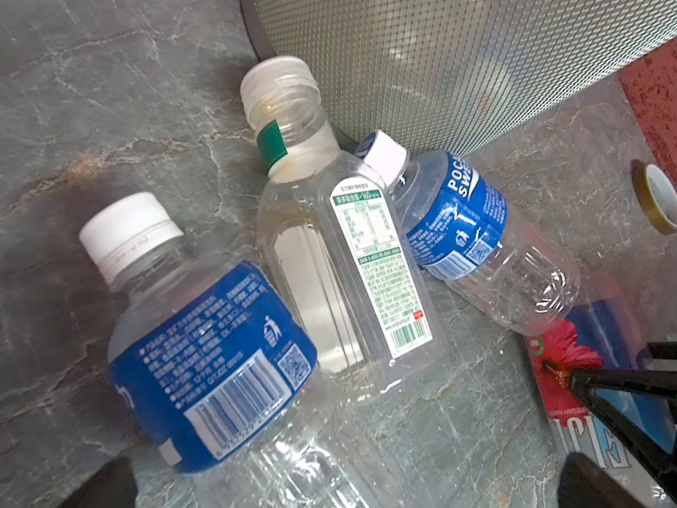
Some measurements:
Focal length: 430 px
Pick the white label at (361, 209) as your reference: is the blue-labelled bottle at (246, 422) to the left or to the right in the frame?
A) left
B) right
Answer:
A
If the robot picked up the white label, which way would it have to carry it in the image to reach the blue-labelled bottle, down or up?
A) up
B) down
Answer:
B
